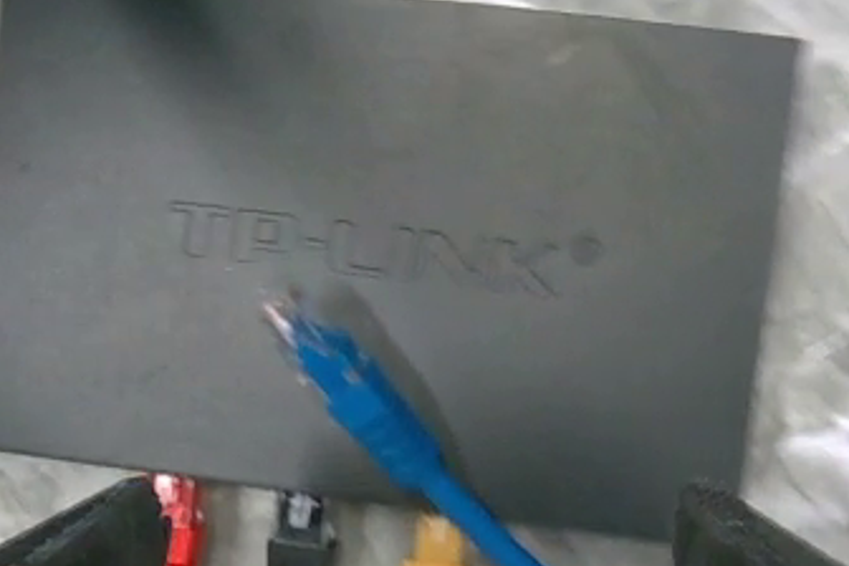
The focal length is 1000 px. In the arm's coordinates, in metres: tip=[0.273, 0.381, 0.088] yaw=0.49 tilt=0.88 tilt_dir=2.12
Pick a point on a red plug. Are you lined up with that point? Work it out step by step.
Red plug: at (190, 506)
Where the gripper would land if lowered straight down: (437, 482)
Gap right in the picture: about -0.054 m
Gap up in the picture: about -0.008 m
Picture right, in the arm's axes = (cos(yaw), sin(yaw)) = (cos(0.49), sin(0.49)) = (0.882, 0.471)
Picture up, in the arm's axes = (-sin(yaw), cos(yaw)) = (-0.471, 0.882)
Move = gap right * picture right + gap up * picture up = -0.054 * (0.882, 0.471) + (-0.008) * (-0.471, 0.882) = (-0.044, -0.032) m
New position = tip + move = (0.273, 0.381) + (-0.044, -0.032) = (0.229, 0.349) m
Length of the move = sqrt((-0.044)^2 + (-0.032)^2) = 0.054 m
Lined up (within 0.02 m)? 0.054 >= 0.02, so no
